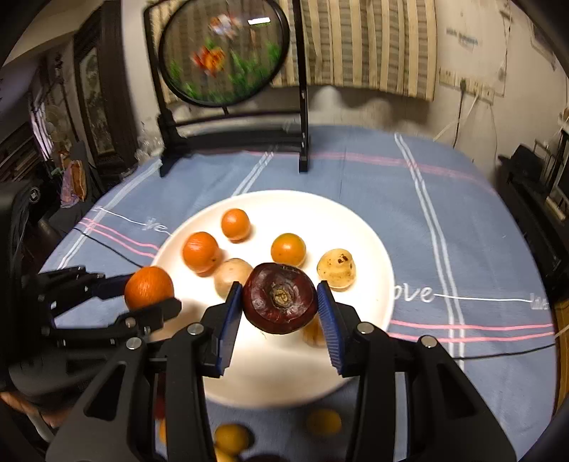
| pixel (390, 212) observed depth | 28.5 centimetres |
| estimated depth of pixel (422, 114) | 75.9 centimetres |
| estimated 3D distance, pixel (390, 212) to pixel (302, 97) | 26.6 centimetres |
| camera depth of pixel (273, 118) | 100.3 centimetres |
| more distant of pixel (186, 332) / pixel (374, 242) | Pixel (374, 242) |
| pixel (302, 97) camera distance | 35.8 centimetres |
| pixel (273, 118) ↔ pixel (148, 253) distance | 96.6 centimetres |
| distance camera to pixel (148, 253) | 26.4 centimetres |
